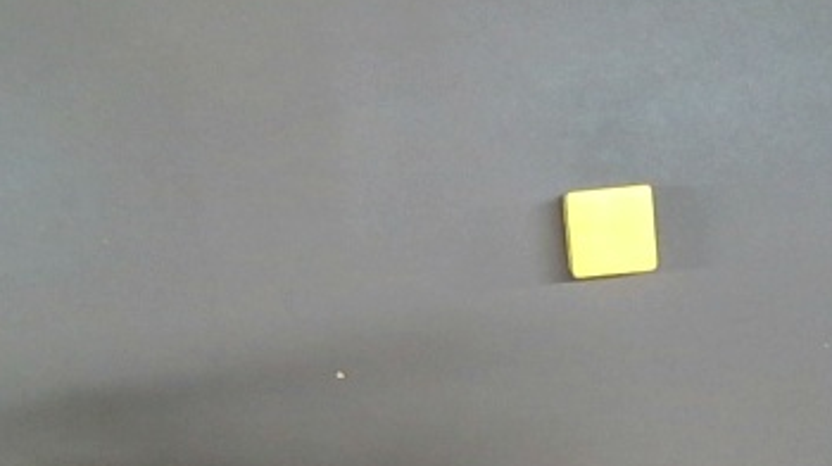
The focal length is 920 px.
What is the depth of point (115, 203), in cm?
58.0
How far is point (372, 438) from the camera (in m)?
0.600
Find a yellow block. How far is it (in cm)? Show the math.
Location: (612, 219)
Edges: (607, 187), (615, 275)
Apparent span = sqrt((615 - 607)**2 + (275 - 187)**2) = 88 px
True span ~ 5.0 cm
Depth = focal length * true span / apparent span = 920 * 5.0 / 88 = 52.3 cm
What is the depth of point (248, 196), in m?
0.577
